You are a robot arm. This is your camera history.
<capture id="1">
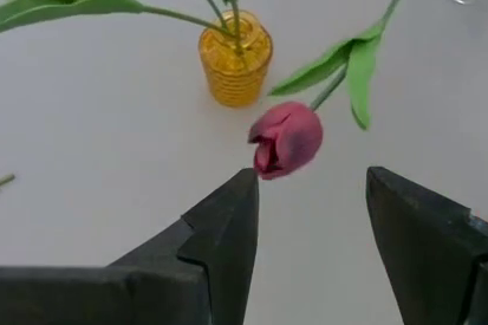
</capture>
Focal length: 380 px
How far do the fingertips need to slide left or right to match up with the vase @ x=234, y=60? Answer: left by 5.0 centimetres
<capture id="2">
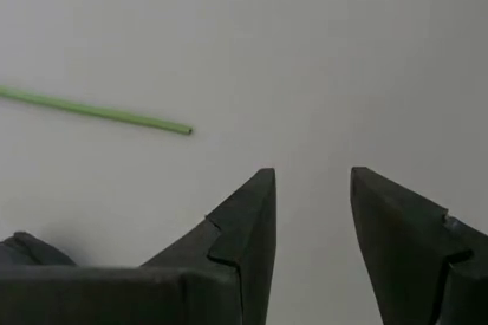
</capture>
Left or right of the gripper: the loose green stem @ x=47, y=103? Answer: left
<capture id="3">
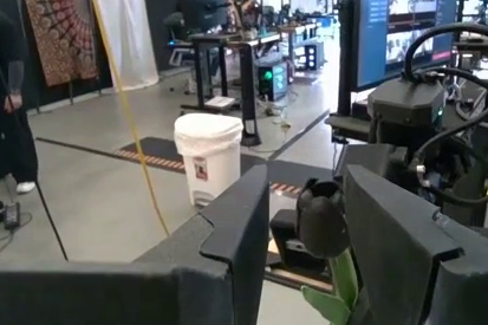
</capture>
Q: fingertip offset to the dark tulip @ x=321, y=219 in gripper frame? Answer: right by 1.6 centimetres; down by 7.2 centimetres; forward by 9.0 centimetres
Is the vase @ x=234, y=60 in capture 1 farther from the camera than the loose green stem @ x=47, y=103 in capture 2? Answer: yes
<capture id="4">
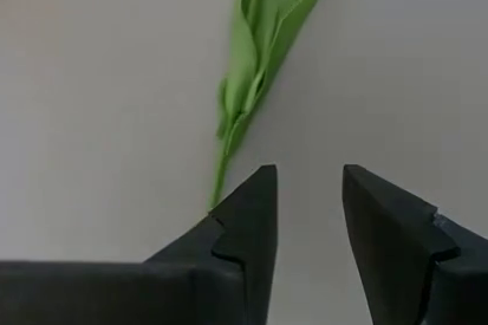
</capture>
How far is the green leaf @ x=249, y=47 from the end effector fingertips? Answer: 6.5 centimetres
